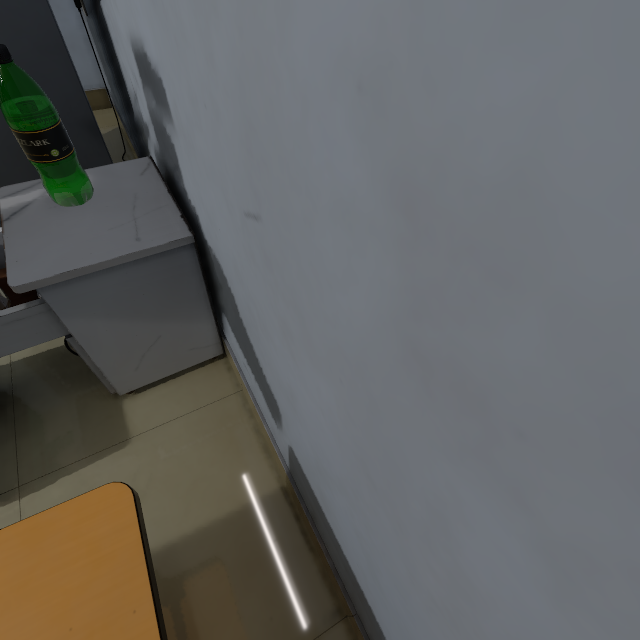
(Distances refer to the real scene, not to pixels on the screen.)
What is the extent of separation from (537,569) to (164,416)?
43.54 inches

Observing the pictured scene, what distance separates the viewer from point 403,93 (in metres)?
0.157

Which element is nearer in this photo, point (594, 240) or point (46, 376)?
point (594, 240)

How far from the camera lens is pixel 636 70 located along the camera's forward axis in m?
0.089

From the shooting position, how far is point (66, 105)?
110.5cm

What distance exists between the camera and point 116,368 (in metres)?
1.033

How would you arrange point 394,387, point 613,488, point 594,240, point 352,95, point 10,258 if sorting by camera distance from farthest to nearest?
point 10,258 → point 394,387 → point 352,95 → point 613,488 → point 594,240

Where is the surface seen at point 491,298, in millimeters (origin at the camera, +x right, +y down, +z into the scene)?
(70, -9, 154)

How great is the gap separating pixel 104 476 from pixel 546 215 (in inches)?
46.92

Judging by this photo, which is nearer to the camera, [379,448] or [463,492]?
[463,492]

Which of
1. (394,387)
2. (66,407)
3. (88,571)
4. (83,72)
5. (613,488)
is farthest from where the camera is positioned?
(83,72)

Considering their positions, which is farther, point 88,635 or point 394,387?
point 88,635

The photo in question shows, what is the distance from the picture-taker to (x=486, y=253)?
0.148m

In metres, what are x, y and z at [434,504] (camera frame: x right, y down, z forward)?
(0.082, 0.132, 0.270)

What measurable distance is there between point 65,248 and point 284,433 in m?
0.604

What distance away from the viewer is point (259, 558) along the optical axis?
0.915 m

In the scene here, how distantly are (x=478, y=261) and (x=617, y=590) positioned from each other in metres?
0.141

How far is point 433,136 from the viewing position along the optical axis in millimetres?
151

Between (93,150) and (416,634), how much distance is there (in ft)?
4.830

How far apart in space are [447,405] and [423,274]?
0.250 feet

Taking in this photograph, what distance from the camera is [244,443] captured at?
1.086 m

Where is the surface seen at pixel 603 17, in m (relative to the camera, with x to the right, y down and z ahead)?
(0.069, -0.073, 0.091)

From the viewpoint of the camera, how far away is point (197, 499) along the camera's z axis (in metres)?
0.988
